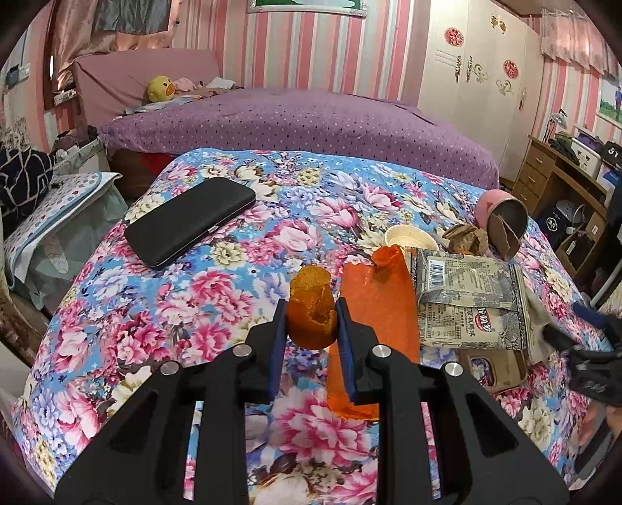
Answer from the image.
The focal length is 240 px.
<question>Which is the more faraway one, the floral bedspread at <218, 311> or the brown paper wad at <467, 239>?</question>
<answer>The brown paper wad.</answer>
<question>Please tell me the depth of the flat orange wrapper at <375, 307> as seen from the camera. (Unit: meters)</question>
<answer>0.180 m.</answer>
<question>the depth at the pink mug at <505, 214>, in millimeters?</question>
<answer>246 mm.</answer>
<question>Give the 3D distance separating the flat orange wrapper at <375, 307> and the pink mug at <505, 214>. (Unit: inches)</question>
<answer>9.6 in.</answer>
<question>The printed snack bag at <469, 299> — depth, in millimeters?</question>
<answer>162 mm.</answer>
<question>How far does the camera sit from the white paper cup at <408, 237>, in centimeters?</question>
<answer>24.1 cm.</answer>
